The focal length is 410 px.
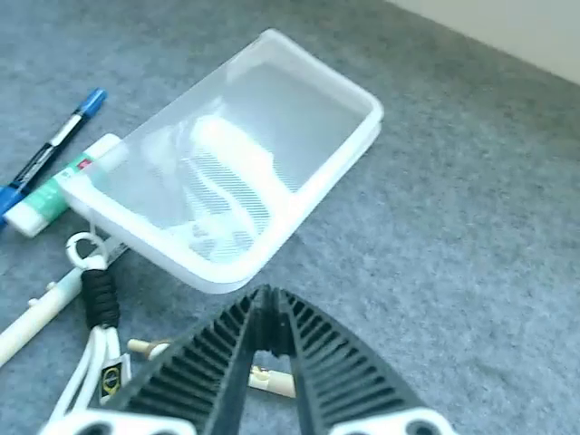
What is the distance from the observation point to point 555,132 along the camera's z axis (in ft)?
1.202

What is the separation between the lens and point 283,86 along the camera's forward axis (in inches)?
13.25

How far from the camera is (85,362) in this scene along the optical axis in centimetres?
21.1

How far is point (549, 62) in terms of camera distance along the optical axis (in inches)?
16.36

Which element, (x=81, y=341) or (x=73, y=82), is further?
(x=73, y=82)

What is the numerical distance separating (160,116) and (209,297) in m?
0.141

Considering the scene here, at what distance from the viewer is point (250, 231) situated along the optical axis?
0.260 m

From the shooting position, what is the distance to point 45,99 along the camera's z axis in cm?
30.1

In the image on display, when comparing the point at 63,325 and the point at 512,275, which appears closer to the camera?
the point at 63,325

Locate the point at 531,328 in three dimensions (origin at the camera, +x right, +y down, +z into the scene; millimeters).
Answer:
(150, 72, 266)

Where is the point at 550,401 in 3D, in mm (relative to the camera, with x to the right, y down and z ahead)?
(150, 110, 244)

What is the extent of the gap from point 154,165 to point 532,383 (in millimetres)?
275

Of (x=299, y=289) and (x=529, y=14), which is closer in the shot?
(x=299, y=289)

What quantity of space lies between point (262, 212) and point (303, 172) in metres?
0.046

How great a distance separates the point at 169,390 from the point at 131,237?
0.147m

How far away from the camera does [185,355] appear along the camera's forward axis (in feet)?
0.313

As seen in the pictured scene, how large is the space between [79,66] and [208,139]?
0.414ft

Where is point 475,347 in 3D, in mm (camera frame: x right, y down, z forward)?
(109, 80, 254)

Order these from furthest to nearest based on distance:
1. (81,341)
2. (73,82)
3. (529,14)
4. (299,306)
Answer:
1. (529,14)
2. (73,82)
3. (81,341)
4. (299,306)

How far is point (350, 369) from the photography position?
9.0 cm

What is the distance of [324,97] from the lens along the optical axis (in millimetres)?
336

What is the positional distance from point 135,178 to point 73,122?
0.226 feet

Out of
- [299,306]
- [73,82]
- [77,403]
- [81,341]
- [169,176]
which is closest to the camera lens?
[299,306]
